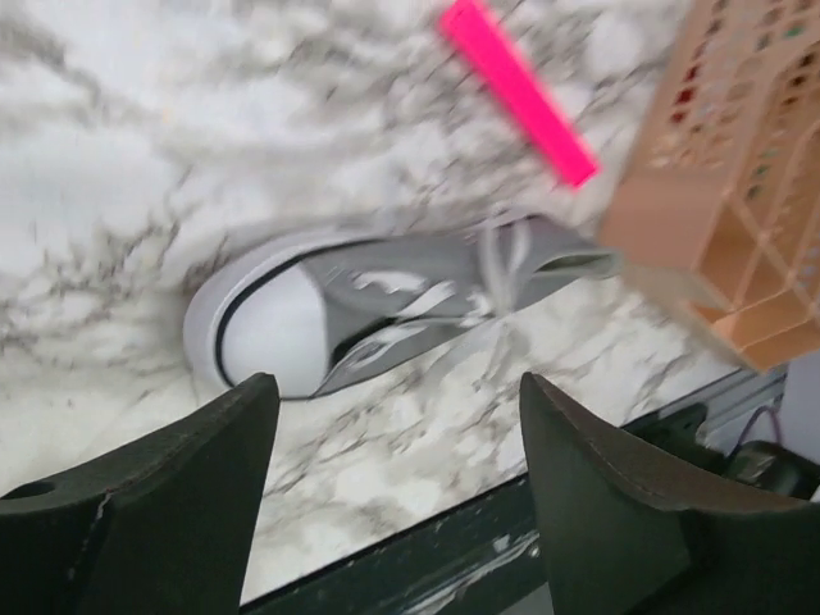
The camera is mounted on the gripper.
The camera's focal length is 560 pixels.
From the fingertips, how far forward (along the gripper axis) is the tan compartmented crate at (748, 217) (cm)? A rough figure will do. About 23 centimeters along the axis.
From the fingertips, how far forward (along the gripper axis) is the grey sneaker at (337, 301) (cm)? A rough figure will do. About 9 centimeters along the axis.
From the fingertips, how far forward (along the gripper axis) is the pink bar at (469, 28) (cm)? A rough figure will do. About 25 centimeters along the axis.
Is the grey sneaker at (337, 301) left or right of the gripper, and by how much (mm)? Around 34 millimeters left.
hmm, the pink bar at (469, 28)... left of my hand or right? Right!
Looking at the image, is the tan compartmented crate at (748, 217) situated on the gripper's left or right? Right for the tan compartmented crate at (748, 217).
